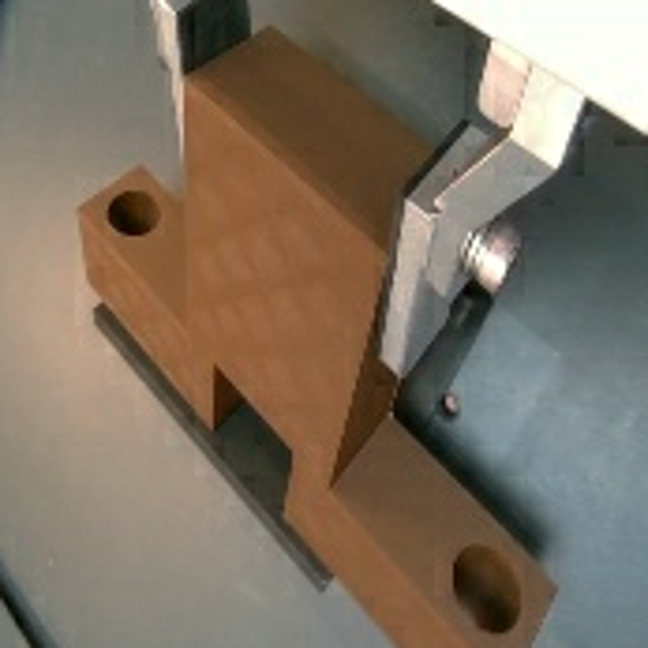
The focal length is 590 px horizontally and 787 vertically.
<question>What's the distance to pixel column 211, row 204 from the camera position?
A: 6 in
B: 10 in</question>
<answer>A</answer>
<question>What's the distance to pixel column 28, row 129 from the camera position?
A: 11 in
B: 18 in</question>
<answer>A</answer>
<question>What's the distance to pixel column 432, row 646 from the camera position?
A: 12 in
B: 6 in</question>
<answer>B</answer>
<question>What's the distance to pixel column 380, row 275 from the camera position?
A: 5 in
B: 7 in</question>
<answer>A</answer>
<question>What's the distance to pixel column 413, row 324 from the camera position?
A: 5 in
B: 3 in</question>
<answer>A</answer>
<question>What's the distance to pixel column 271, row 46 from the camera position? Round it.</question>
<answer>6 in</answer>
